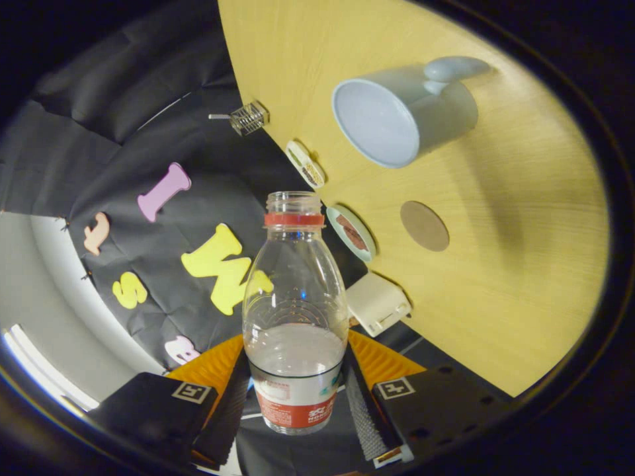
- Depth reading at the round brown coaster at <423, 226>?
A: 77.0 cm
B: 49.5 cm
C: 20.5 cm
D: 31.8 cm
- D
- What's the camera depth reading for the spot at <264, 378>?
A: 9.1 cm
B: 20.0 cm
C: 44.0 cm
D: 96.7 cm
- A
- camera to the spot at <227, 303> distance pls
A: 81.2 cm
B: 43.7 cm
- A
